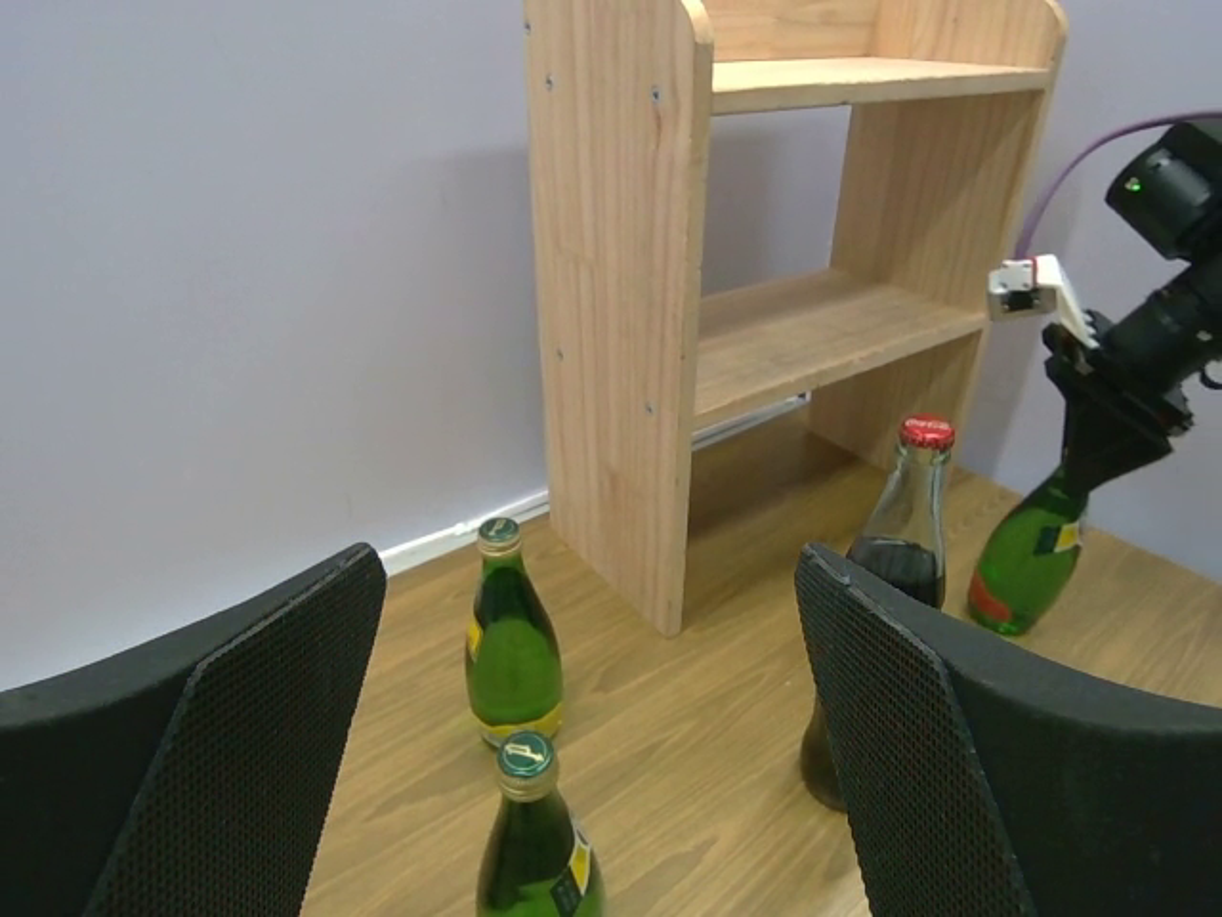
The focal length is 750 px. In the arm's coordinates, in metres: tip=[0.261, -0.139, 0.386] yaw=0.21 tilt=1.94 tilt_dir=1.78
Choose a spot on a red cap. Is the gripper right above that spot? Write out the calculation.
Red cap: at (923, 430)
Where the gripper would land: below the image
Offset right in the image ≈ 0.163 m
Offset up in the image ≈ 0.221 m
Image right, in the arm's axes = (cos(yaw), sin(yaw)) = (cos(0.21), sin(0.21)) = (0.978, 0.208)
Image up, in the arm's axes = (-sin(yaw), cos(yaw)) = (-0.208, 0.978)
Move = offset right * image right + offset up * image up = 0.163 * (0.978, 0.208) + 0.221 * (-0.208, 0.978) = (0.113, 0.250) m
Goal = tip + move = (0.261, -0.139) + (0.113, 0.250) = (0.374, 0.111) m
Length of the move = sqrt(0.113^2 + 0.250^2) = 0.274 m
Lined up (within 0.02 m)? 0.274 >= 0.02, so no
